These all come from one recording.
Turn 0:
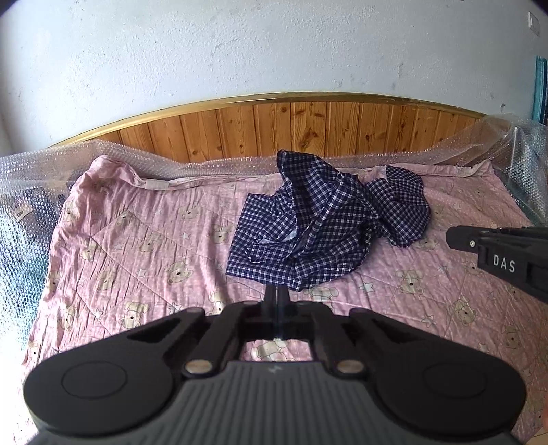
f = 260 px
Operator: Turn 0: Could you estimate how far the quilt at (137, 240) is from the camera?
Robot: About 0.512 m.
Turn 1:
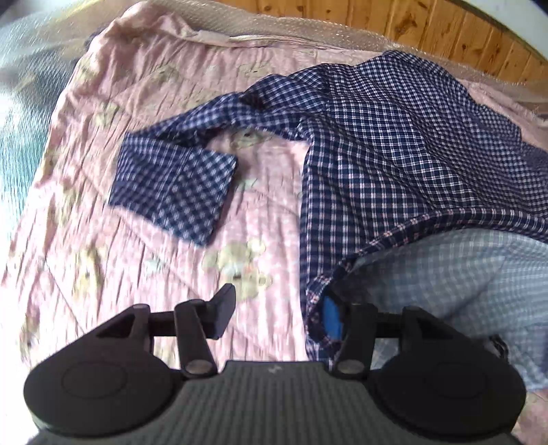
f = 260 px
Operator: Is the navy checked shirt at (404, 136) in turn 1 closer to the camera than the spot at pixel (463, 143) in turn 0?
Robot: Yes.
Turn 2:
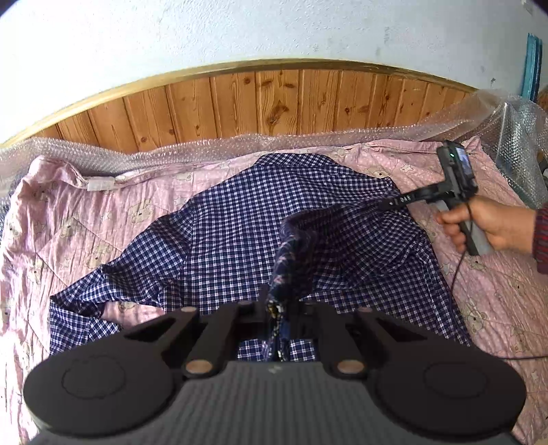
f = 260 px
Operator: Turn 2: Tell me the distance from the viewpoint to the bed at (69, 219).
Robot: About 0.418 m.
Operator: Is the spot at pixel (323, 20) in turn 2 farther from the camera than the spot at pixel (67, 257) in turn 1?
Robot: Yes.
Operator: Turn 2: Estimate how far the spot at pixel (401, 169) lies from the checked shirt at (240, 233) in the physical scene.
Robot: About 0.473 m.
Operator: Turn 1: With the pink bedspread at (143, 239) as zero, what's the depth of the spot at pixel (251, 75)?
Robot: About 0.137 m.
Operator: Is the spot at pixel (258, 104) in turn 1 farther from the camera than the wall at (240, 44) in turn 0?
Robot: No.
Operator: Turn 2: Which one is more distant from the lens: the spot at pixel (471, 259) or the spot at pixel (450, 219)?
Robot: The spot at pixel (471, 259).
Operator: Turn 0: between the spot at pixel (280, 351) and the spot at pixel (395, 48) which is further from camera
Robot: The spot at pixel (395, 48).
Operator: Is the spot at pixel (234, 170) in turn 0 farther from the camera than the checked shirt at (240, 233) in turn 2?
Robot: Yes.
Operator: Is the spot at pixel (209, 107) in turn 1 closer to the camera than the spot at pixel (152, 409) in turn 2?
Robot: No.
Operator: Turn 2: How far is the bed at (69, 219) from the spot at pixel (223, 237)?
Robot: About 0.361 m.
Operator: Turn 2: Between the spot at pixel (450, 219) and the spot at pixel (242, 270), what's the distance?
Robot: About 0.339 m.
